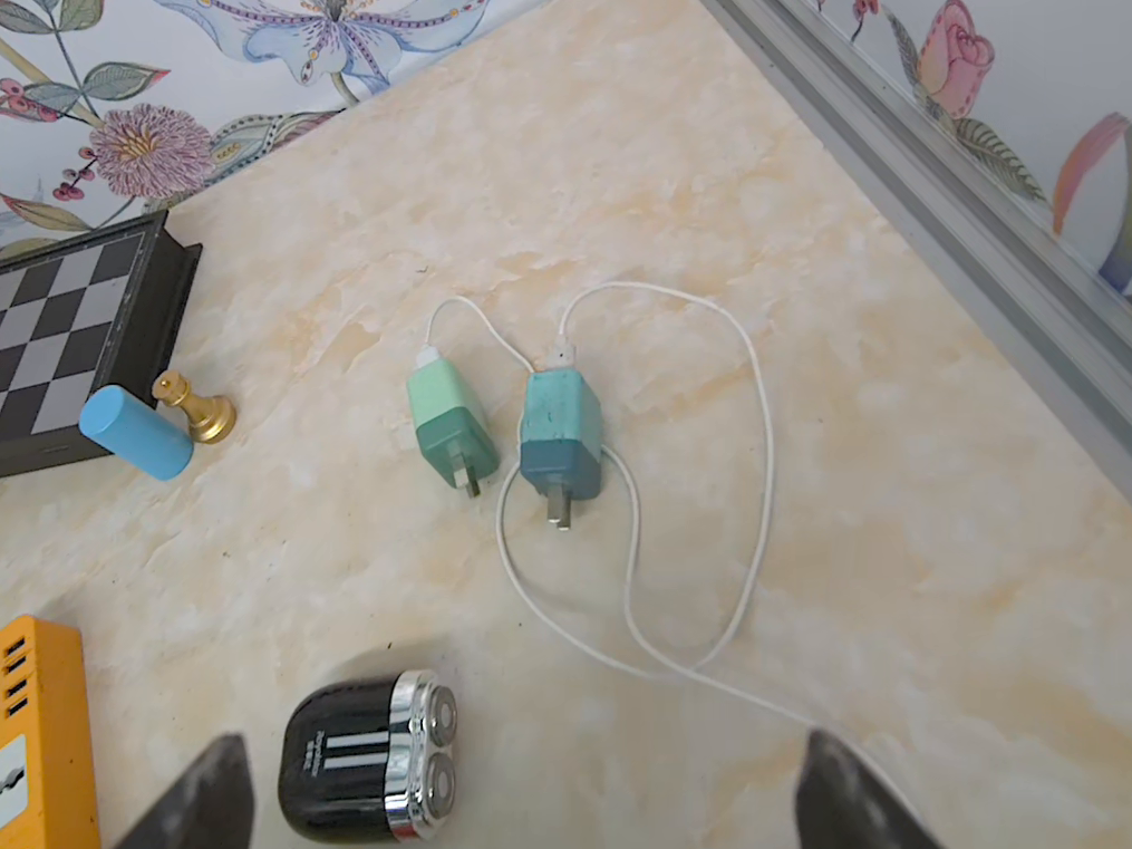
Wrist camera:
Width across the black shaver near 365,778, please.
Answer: 0.071 m or so.
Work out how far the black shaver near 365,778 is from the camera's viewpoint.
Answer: Estimated at 0.286 m.
